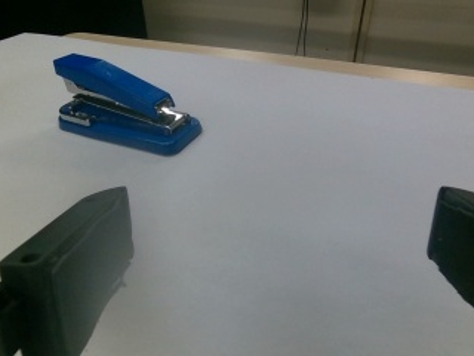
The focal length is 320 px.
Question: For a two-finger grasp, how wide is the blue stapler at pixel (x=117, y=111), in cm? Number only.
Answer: 5.9

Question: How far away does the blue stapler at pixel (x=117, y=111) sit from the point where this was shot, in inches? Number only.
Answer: 10.7

